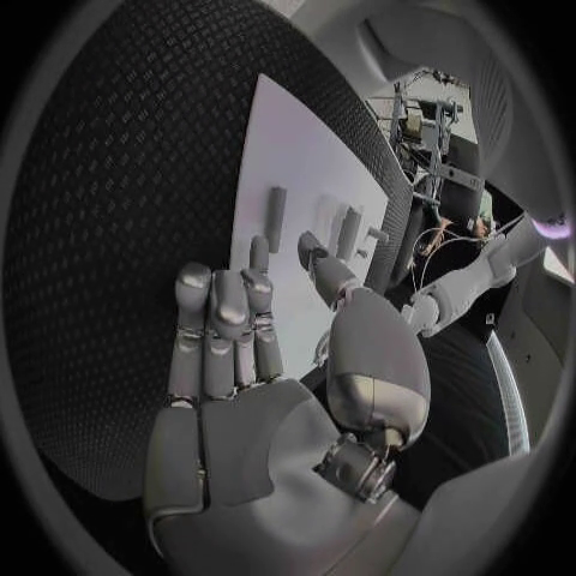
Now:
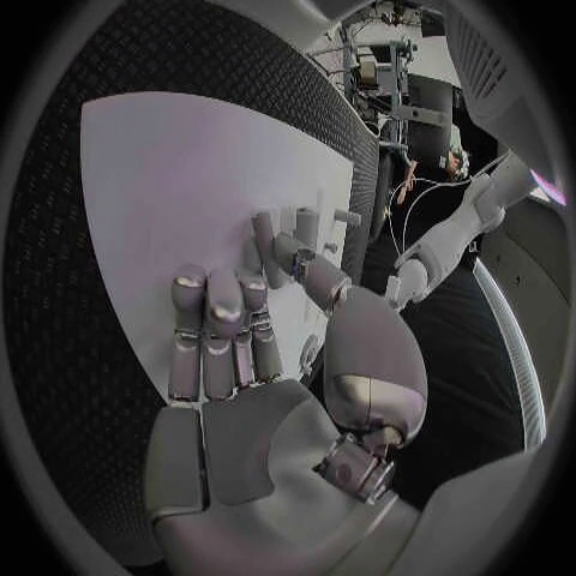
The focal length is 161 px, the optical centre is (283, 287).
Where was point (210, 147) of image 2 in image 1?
[311, 143]
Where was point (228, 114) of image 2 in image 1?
[322, 130]
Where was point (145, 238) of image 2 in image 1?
[268, 169]
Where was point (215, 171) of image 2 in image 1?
[310, 158]
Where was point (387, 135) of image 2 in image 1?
[422, 188]
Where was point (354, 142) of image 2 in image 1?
[390, 180]
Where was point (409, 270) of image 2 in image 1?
[423, 305]
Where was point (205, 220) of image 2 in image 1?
[299, 182]
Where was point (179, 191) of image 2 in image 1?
[291, 157]
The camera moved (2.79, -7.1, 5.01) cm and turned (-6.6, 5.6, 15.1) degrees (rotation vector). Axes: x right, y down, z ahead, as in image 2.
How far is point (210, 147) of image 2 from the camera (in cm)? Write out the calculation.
Same point in image 1: (311, 143)
Lens distortion: too large to triangulate
Depth ≈ 8.4 cm
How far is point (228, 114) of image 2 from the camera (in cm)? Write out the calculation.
Same point in image 1: (322, 130)
Lens distortion: too large to triangulate
Depth ≈ 8.4 cm
